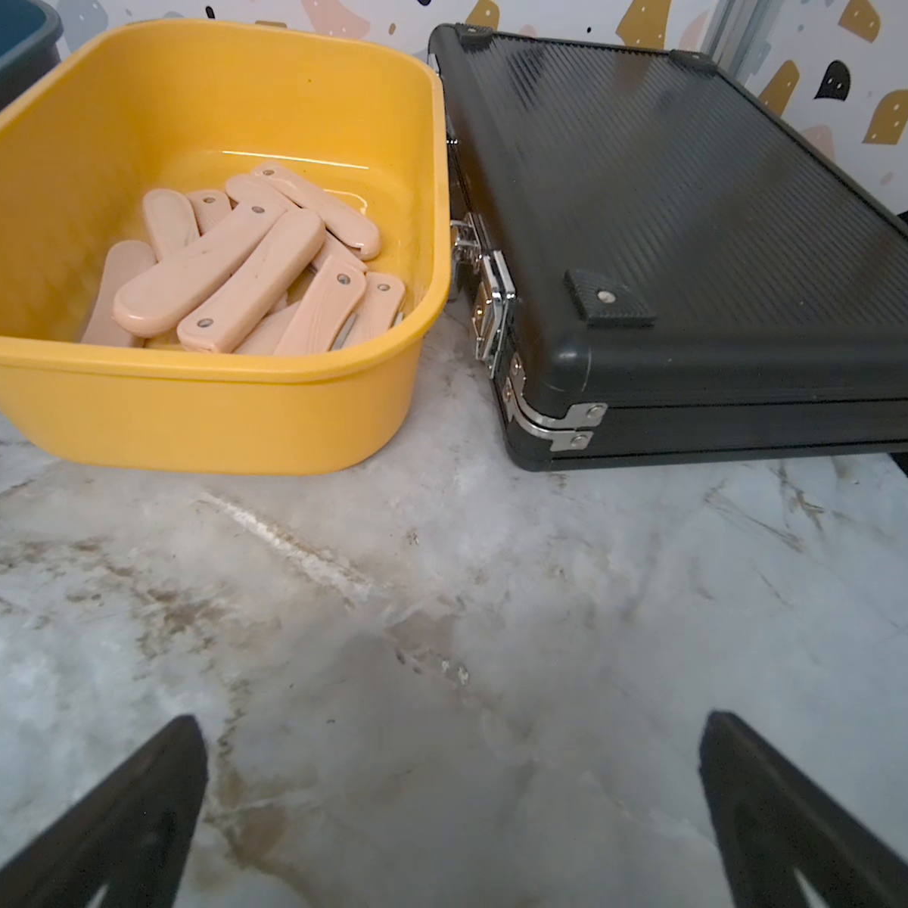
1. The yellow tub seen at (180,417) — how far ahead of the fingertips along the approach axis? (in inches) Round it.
3in
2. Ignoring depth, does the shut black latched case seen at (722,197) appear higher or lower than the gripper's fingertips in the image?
Higher
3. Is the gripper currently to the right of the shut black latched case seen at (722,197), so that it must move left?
No
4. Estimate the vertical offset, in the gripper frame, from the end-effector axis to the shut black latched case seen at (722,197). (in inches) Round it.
3in up
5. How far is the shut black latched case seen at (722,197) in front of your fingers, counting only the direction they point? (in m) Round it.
0.19m
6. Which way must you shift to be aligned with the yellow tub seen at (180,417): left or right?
Left
